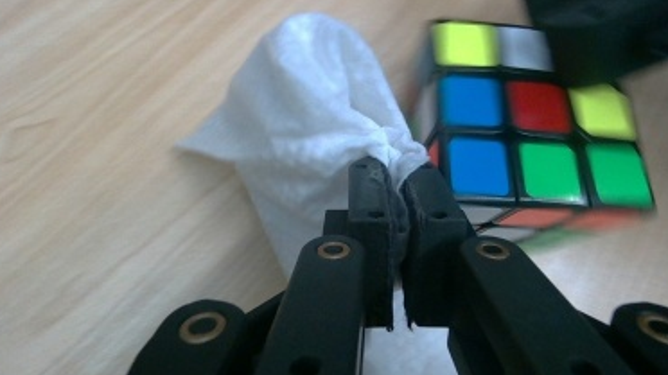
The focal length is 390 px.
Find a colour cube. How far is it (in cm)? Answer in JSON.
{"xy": [528, 140], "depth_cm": 9.9}
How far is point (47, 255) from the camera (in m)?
0.131
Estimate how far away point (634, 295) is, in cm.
14.6
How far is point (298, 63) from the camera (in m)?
0.084
